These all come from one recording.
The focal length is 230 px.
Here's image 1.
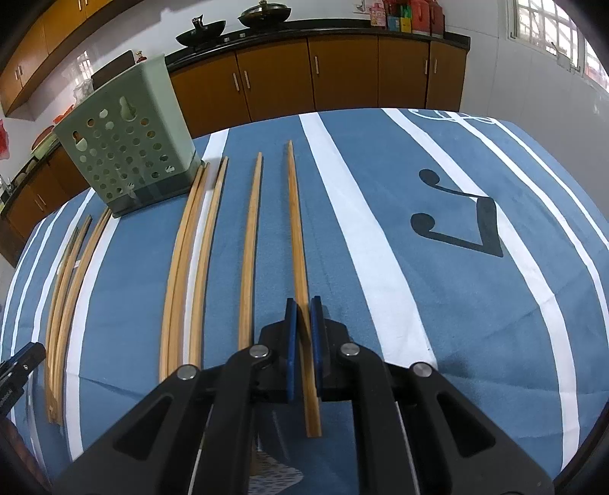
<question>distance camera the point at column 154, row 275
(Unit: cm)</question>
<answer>15.7</answer>
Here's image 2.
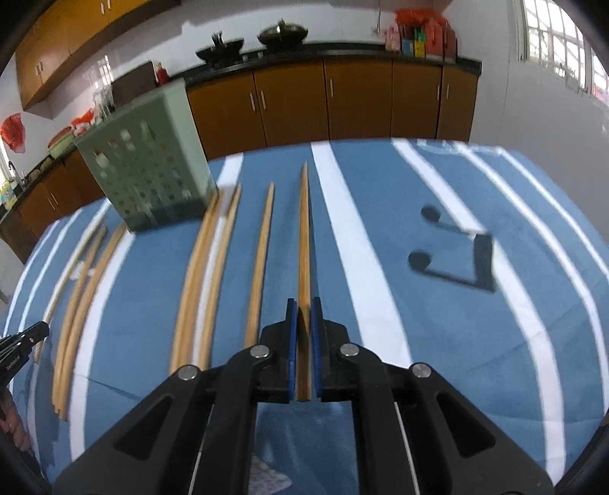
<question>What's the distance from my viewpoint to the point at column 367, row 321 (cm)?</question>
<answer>14.4</answer>
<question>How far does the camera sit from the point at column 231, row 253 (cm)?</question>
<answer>19.9</answer>
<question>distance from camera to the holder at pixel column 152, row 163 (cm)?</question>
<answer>18.3</answer>
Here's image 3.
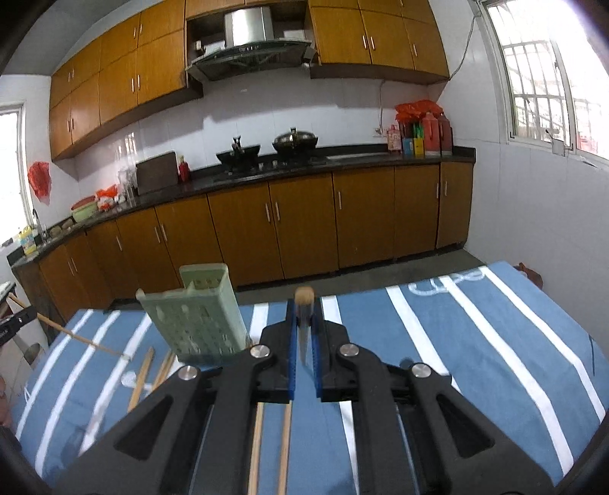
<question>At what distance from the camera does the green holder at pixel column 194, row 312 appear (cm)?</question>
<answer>26.5</answer>
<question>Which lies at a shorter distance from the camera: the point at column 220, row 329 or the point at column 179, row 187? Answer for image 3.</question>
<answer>point at column 220, row 329</answer>
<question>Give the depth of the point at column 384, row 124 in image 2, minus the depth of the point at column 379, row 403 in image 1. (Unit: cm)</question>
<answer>121.2</answer>
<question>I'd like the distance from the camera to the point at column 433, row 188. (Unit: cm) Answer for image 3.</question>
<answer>142.5</answer>
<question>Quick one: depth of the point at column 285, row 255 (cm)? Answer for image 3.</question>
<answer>151.3</answer>
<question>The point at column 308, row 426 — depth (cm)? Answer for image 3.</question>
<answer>21.8</answer>
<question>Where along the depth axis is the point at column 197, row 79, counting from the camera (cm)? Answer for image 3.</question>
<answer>128.8</answer>
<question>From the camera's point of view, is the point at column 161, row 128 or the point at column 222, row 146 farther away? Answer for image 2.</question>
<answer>point at column 222, row 146</answer>
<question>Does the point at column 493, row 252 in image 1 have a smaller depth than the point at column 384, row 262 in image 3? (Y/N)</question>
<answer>Y</answer>
